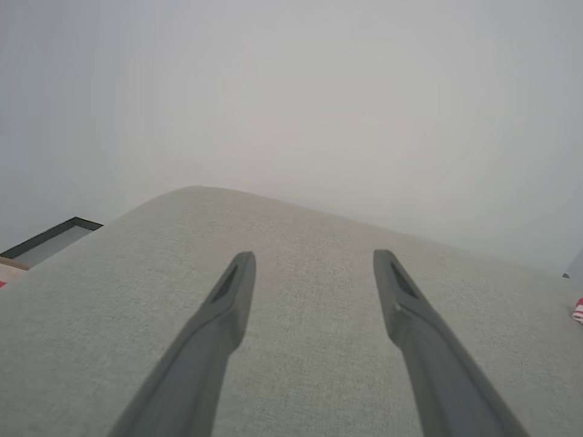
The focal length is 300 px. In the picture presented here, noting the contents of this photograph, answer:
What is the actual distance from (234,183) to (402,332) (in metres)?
0.74

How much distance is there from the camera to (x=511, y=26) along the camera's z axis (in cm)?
50.9

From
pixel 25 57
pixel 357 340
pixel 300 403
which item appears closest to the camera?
pixel 300 403

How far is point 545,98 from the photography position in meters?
0.54

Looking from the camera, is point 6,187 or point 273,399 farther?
point 6,187

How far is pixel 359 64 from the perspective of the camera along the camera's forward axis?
60.1cm

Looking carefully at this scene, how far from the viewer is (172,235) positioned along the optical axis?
377 millimetres

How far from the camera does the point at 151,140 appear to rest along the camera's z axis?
80.0 centimetres

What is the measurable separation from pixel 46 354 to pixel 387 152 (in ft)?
2.09

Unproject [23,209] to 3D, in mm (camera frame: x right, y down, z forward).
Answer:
(-701, -23, 824)

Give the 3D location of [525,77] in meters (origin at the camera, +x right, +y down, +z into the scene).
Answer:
(0.451, -0.275, 0.534)

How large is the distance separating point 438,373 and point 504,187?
0.72 metres

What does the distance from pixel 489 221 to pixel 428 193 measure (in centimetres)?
16.2

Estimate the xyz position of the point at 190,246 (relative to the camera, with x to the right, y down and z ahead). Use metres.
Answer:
(-0.115, 0.032, 0.357)

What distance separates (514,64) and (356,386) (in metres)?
0.65

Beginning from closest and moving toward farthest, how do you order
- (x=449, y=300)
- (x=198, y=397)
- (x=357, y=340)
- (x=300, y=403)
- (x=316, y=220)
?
(x=198, y=397) → (x=300, y=403) → (x=357, y=340) → (x=449, y=300) → (x=316, y=220)

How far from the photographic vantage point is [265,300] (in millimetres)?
285

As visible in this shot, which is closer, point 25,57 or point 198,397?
point 198,397

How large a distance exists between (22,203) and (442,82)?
1.05m

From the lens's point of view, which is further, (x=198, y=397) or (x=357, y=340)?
(x=357, y=340)

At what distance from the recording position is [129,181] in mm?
874

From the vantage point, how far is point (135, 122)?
78.9cm

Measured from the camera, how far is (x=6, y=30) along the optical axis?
66.1 centimetres
